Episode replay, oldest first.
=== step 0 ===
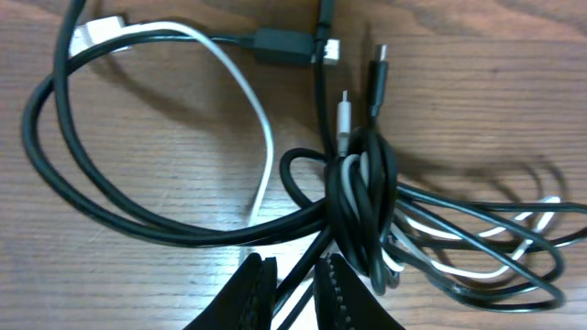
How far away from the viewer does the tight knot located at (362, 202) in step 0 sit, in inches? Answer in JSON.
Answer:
{"value_in": 3.7}
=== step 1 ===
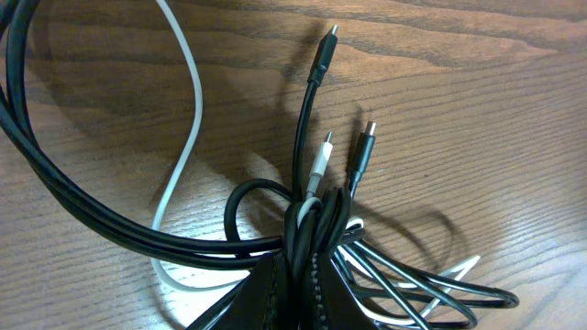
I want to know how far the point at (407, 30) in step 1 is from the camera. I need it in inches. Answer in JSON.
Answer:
{"value_in": 6.7}
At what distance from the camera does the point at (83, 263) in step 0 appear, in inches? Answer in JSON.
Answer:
{"value_in": 6.0}
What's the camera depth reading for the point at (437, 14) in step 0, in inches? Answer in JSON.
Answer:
{"value_in": 5.9}
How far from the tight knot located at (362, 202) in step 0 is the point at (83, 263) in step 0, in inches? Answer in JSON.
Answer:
{"value_in": 5.9}
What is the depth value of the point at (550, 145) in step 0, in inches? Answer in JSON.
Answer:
{"value_in": 6.6}
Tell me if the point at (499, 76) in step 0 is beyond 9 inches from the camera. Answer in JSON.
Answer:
{"value": false}
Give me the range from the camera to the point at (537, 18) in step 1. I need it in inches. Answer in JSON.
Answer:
{"value_in": 8.0}
